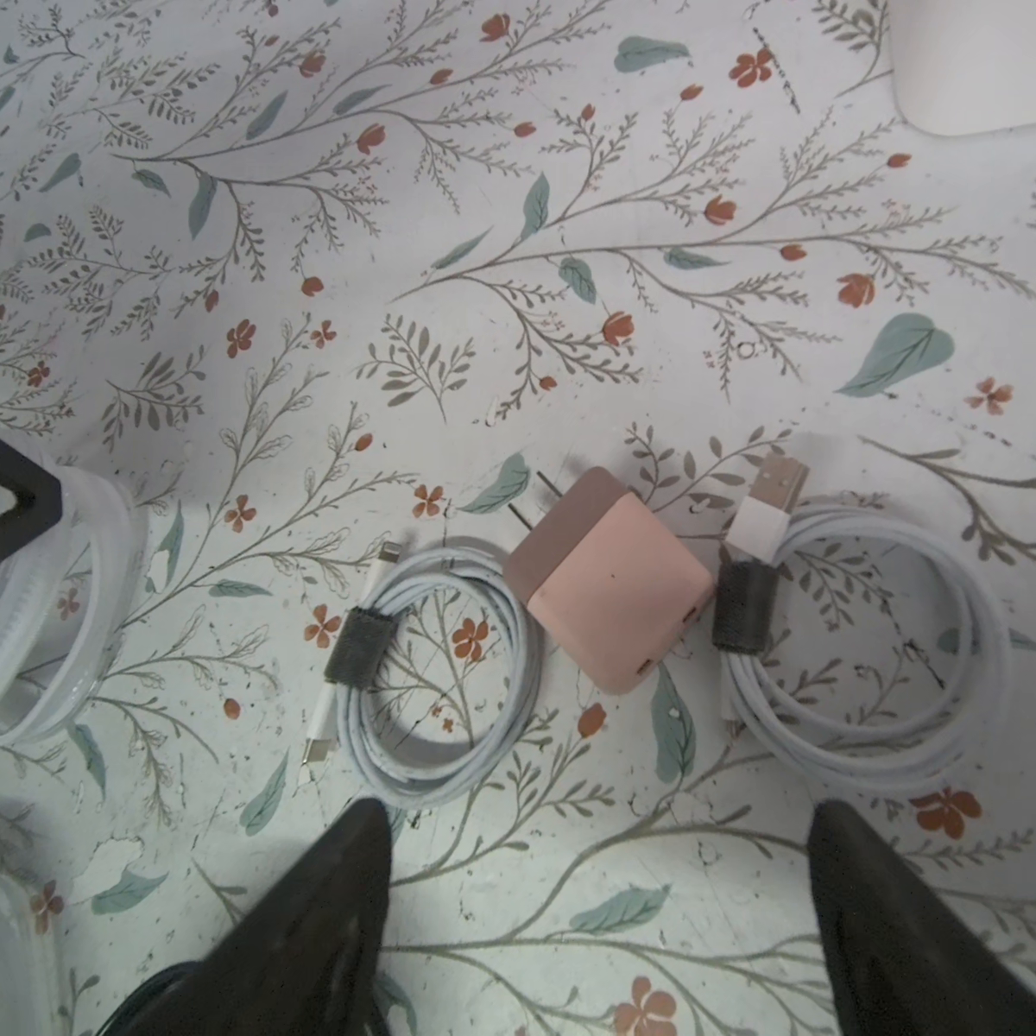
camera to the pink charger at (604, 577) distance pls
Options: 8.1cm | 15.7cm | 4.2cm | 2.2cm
15.7cm
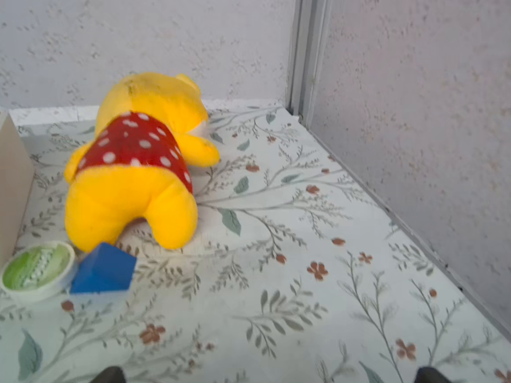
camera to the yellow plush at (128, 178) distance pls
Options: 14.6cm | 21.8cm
21.8cm
